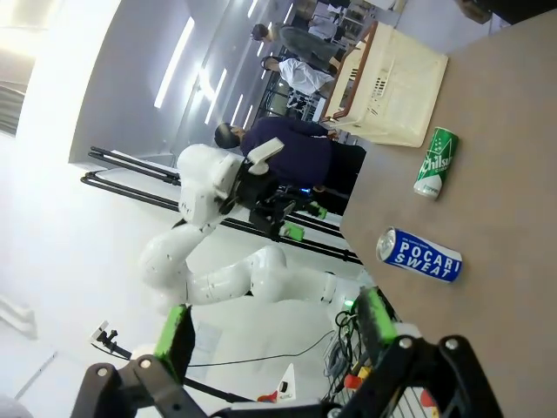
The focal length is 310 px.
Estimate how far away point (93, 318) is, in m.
2.012
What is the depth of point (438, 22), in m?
2.455
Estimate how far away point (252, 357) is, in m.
2.158
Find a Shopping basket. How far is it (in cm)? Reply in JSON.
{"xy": [392, 87], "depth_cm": 64.2}
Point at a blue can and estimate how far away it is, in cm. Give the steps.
Location: (419, 256)
Edges: (414, 271), (425, 239)
Apparent size = √((425 − 414)² + (271 − 239)²) = 34 px
Real size ≈ 4.7 cm
Depth = focal length × real size ÷ apparent size = 310 × 4.7 ÷ 34 = 42.9 cm
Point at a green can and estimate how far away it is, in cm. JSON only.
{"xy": [435, 162], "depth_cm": 52.3}
